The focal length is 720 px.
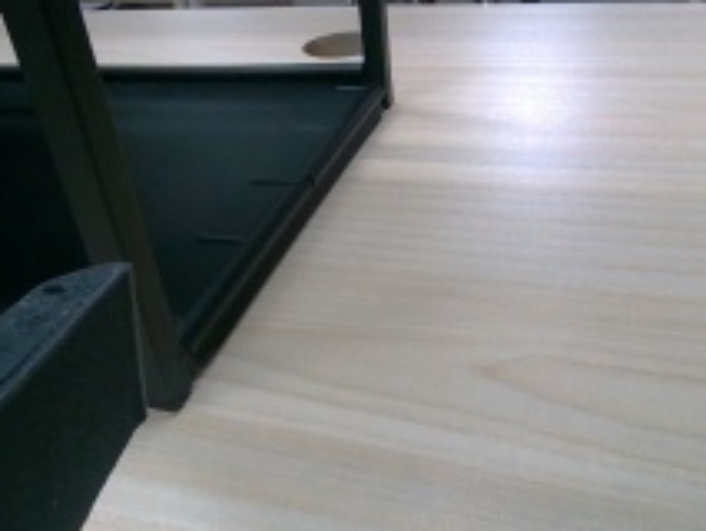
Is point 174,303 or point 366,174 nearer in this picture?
point 174,303

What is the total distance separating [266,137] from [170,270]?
0.234 feet

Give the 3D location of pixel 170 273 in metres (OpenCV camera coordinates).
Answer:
(-0.041, 0.002, 0.163)

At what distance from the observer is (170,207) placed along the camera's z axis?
18.8 centimetres

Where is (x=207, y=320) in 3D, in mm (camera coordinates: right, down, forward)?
(-30, 11, 150)

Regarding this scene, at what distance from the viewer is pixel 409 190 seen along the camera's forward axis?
207 millimetres

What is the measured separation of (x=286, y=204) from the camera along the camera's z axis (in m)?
0.185

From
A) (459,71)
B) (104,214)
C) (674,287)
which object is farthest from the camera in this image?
(459,71)

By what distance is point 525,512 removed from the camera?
117mm

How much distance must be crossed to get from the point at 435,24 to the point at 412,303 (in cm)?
21.4

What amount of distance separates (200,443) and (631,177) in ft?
0.462

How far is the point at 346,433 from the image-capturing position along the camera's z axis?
0.134 meters

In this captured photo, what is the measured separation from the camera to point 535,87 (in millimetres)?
263

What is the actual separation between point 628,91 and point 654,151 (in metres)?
0.047

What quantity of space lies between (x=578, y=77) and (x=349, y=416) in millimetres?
185

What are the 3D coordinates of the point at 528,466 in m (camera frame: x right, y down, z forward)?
(0.030, 0.034, 0.124)

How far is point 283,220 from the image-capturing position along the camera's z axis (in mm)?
180

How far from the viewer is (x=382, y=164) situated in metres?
0.221

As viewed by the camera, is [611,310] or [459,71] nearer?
[611,310]

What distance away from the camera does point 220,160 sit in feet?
0.685

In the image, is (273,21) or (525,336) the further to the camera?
(273,21)

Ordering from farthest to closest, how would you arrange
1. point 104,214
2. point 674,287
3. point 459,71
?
point 459,71 > point 674,287 > point 104,214
